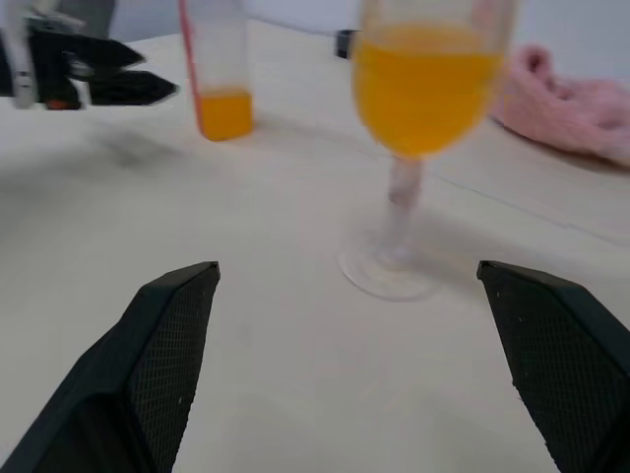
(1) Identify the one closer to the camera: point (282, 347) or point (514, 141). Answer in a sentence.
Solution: The closer one is point (282, 347).
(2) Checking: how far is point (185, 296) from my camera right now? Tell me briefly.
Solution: Looks like 3.1 in.
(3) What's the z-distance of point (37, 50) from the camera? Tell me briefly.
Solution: Roughly 10.3 in.
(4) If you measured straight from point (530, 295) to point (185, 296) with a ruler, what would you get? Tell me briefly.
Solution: Roughly 2.8 in in a straight line.
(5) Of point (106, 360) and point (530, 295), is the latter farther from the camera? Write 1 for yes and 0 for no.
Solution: 1
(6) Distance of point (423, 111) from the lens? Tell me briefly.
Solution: Depth: 6.6 in.
